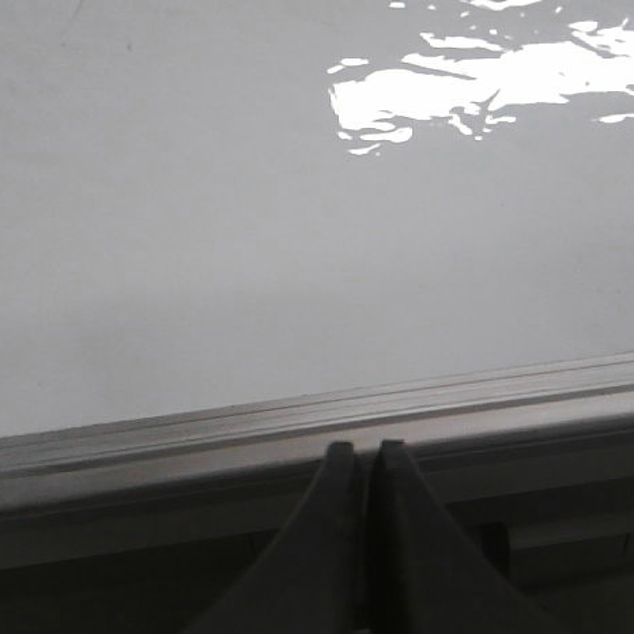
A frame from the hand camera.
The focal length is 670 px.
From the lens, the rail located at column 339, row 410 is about 18.1 centimetres away.
